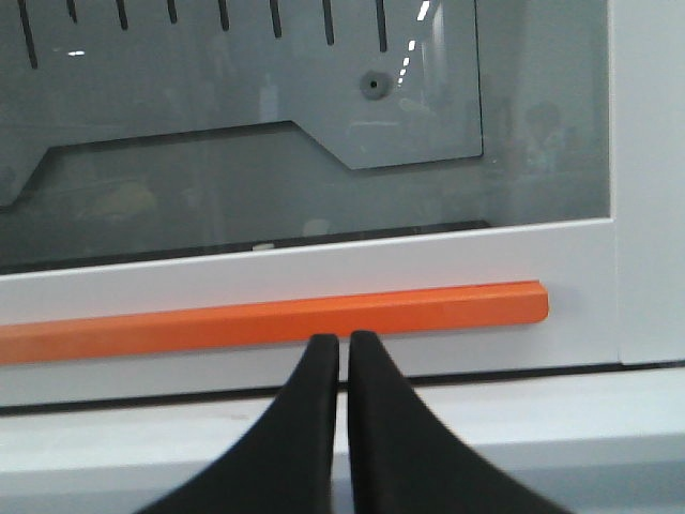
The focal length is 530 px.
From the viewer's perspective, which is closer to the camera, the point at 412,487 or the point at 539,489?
the point at 412,487

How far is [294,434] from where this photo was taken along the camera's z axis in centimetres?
7.6

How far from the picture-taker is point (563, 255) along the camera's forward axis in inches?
14.11

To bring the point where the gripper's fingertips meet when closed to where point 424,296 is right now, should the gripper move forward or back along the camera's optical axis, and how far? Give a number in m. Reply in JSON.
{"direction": "forward", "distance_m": 0.239}

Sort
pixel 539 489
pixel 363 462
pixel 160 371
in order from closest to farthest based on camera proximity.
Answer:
pixel 363 462 → pixel 539 489 → pixel 160 371

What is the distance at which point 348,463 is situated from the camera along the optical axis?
0.336 m

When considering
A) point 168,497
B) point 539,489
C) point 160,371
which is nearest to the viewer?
point 168,497

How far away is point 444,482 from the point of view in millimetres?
64

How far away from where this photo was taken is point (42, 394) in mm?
400

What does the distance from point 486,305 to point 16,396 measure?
1.163ft

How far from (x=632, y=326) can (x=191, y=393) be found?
0.319 meters

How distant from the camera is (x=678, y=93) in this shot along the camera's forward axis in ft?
1.077

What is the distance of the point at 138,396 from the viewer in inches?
15.68

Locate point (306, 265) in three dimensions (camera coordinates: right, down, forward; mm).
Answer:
(-26, 18, 370)

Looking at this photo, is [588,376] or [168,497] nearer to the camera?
[168,497]

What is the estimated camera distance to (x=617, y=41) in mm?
302

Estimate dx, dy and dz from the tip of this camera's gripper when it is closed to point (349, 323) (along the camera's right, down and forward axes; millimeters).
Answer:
(4, 28, 238)

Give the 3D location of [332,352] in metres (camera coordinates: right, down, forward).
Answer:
(-0.002, 0.023, 0.105)

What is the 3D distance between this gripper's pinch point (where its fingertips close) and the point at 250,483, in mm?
59

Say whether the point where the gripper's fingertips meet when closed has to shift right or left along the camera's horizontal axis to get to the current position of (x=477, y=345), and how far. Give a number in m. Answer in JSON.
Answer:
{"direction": "right", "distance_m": 0.095}

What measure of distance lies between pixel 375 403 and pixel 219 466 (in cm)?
2.8

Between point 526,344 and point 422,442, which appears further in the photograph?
point 526,344

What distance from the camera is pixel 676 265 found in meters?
0.353

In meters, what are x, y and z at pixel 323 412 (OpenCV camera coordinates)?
(-0.003, 0.027, 0.083)

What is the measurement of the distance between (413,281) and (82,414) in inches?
10.12

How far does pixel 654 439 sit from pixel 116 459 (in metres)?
0.335

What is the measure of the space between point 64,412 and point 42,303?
3.35 inches
